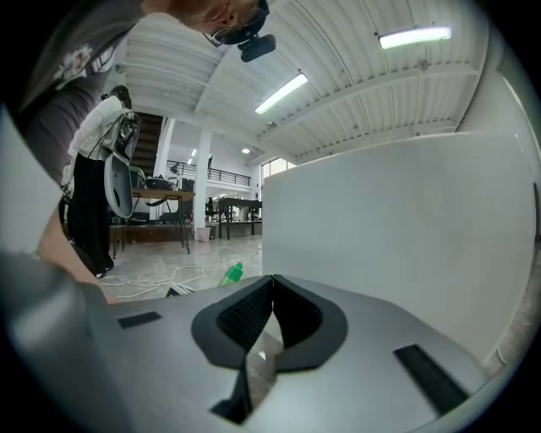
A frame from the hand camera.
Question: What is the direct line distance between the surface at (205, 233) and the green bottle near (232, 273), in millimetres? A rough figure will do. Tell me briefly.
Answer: approx 2414 mm

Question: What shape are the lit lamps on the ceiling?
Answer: They are long, narrow rectangles.

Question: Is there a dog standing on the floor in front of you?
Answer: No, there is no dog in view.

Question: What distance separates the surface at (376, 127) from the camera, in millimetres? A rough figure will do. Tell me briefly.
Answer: The surface at (376, 127) sits about 2626 mm away.

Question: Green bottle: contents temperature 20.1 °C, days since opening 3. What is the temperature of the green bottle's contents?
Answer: The contents of the green bottle are at 20.1 °C.

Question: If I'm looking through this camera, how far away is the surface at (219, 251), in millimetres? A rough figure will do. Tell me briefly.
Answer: It's about 1646 mm away.

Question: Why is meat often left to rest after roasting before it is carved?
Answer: Resting lets the juices settle back through the meat, so less is lost when it is cut.

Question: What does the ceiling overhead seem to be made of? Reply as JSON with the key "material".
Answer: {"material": "metal"}

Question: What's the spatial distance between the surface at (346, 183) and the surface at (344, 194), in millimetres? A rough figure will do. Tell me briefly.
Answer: Best guess: 24 mm.

